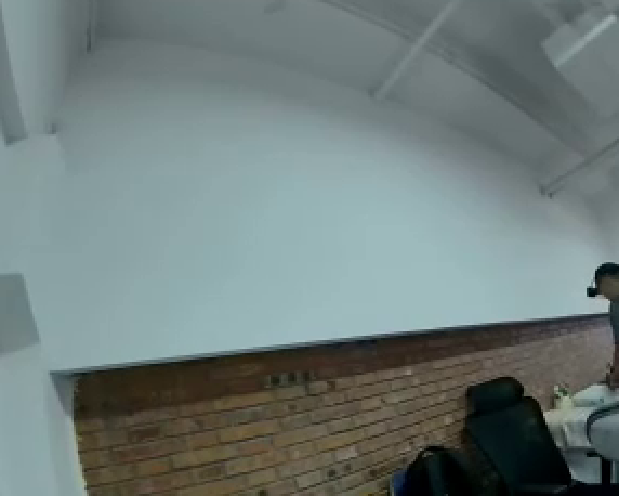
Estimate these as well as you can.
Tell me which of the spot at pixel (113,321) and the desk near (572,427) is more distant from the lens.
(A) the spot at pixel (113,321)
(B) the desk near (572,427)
(B)
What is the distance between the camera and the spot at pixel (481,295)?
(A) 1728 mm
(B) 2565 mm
(A)
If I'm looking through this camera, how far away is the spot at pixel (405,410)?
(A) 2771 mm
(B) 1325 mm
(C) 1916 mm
(B)
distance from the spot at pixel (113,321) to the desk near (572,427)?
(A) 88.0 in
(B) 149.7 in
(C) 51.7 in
(A)
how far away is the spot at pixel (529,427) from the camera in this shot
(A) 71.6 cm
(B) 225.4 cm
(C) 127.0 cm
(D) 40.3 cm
(C)
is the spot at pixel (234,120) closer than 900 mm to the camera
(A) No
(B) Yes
(A)
